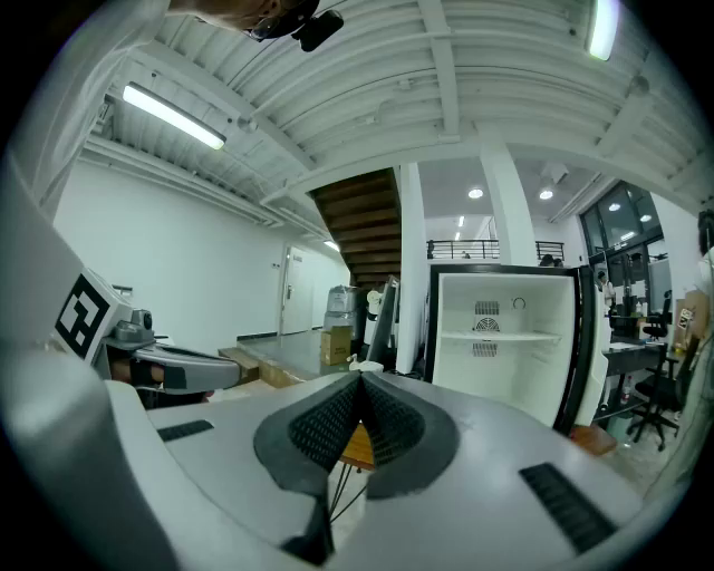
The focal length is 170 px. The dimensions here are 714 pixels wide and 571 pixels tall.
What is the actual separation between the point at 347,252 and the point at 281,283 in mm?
2129

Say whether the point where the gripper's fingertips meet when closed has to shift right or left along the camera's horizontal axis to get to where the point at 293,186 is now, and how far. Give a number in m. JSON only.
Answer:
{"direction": "left", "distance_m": 1.161}

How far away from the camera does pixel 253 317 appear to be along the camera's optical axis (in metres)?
3.830

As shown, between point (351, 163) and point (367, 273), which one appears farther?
point (367, 273)

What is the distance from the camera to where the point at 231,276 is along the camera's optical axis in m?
3.279

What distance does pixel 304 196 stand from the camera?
297.6 cm

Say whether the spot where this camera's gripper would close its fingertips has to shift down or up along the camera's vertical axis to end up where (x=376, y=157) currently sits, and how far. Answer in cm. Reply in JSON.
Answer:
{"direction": "up", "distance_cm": 192.1}

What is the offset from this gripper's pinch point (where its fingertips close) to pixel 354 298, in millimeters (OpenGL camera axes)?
(-87, -100, -3170)

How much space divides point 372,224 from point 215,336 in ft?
13.627

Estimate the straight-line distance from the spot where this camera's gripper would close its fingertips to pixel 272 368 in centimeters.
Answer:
303.6

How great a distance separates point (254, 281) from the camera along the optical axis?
3.818 metres

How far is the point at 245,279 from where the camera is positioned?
3.599 metres

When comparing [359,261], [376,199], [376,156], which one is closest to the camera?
[376,156]

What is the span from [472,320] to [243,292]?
4.374 metres

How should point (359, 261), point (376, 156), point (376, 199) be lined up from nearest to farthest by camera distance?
point (376, 156) → point (376, 199) → point (359, 261)

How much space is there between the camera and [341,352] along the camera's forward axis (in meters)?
2.862

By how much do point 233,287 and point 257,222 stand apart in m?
1.658

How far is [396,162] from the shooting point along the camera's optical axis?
2.050m

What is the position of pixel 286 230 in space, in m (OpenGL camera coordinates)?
(-2.120, 1.757, -4.521)

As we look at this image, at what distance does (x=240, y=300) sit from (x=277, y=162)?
3.049 metres

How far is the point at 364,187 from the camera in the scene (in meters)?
2.739

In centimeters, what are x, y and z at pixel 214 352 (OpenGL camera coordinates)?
(-318.0, -137.7, -291.7)

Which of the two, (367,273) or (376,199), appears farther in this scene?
(367,273)

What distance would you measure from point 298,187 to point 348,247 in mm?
1702

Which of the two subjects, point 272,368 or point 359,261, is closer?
point 272,368

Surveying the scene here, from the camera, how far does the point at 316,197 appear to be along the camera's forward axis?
308.0 centimetres

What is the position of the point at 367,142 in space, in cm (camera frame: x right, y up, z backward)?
(12.4, 214.6, -196.7)
